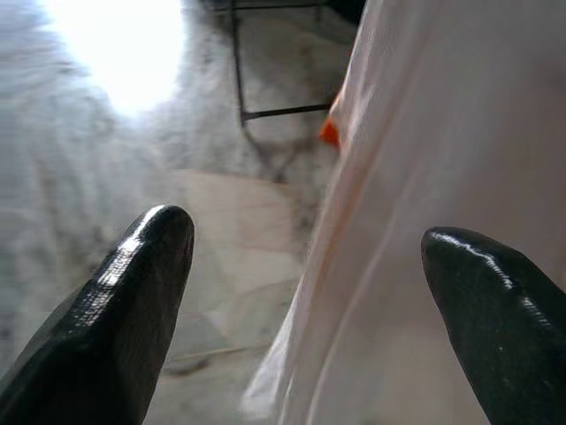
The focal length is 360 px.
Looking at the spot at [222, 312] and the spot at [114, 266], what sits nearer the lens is the spot at [114, 266].
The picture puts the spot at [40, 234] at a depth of 32.3 in.
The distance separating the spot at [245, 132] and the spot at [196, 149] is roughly 5.8 in.
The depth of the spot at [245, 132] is 40.3 in.
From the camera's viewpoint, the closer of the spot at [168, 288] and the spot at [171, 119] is the spot at [168, 288].
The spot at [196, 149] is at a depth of 38.2 in.
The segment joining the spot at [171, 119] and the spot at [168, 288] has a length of 40.8 in.
